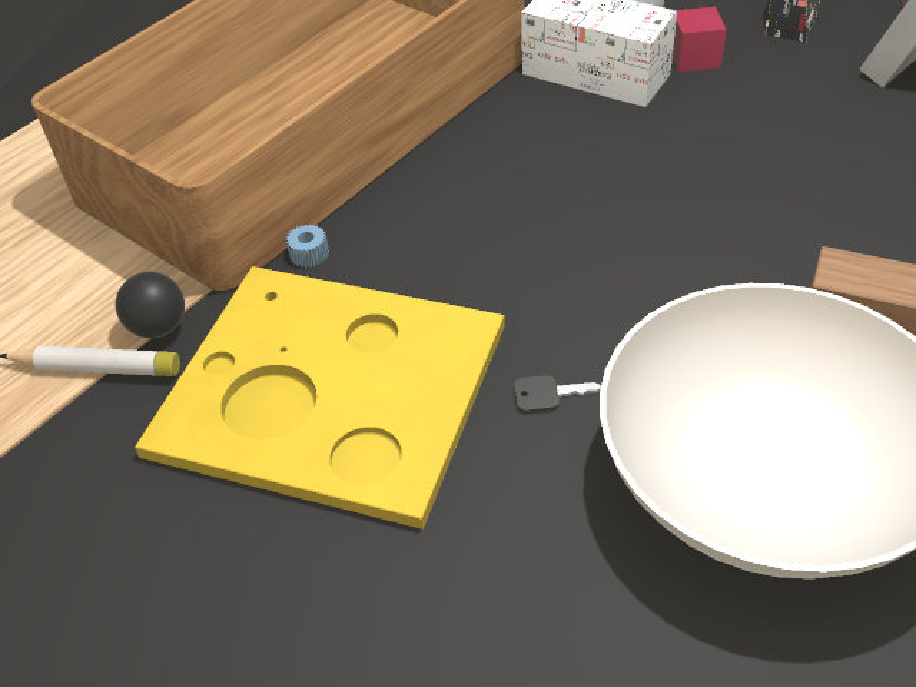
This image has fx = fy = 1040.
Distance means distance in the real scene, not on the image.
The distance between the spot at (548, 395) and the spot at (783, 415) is 0.126 m.
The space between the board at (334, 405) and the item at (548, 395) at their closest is 0.019 m.
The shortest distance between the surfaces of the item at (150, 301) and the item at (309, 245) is 0.074 m.
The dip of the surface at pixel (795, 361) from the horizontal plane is 41°.
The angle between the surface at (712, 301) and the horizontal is 74°.
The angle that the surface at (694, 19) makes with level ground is 0°.
